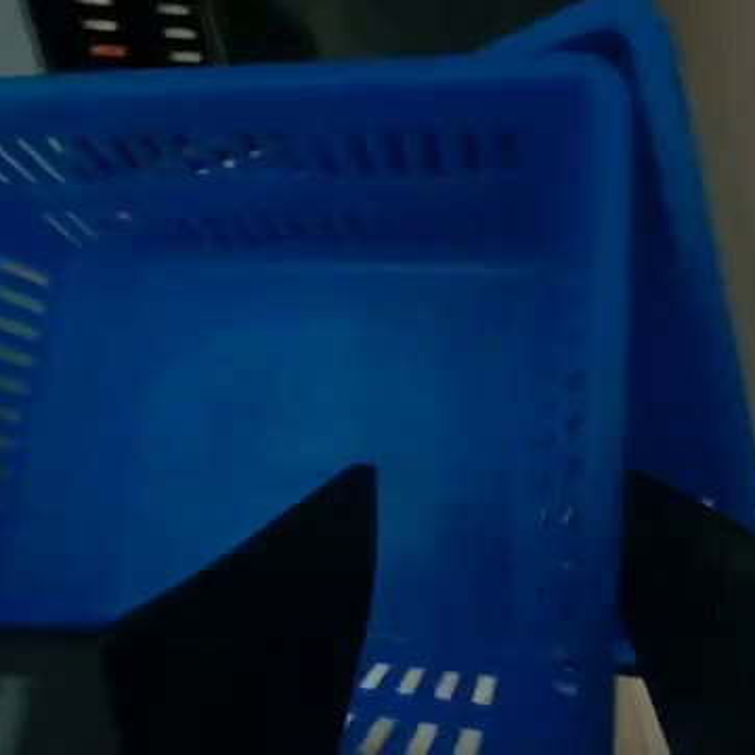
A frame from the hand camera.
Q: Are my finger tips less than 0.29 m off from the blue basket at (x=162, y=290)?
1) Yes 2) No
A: 1)
